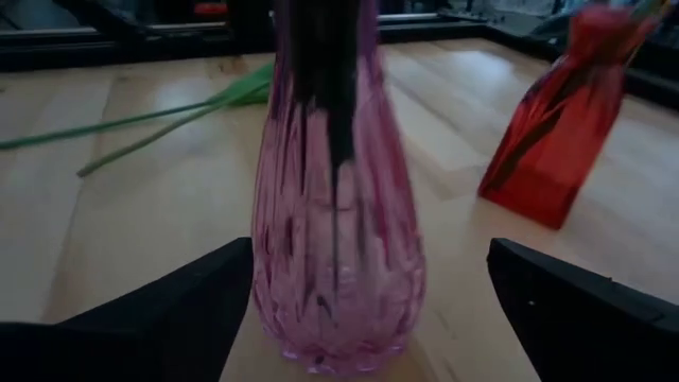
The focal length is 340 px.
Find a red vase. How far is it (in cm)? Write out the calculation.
Pixel: (556, 138)
Edges: (531, 86), (612, 125)
Span in pixels = √((612 - 531)² + (125 - 86)²) = 90 px
True span ≈ 4.4 cm
Distance = focal length × true span / span in pixels = 340 × 4.4 / 90 = 16.6 cm
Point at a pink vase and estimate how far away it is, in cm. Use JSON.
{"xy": [337, 212], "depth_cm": 9.8}
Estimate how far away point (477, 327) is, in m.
0.148
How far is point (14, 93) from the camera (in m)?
0.309
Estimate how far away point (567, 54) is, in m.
0.172
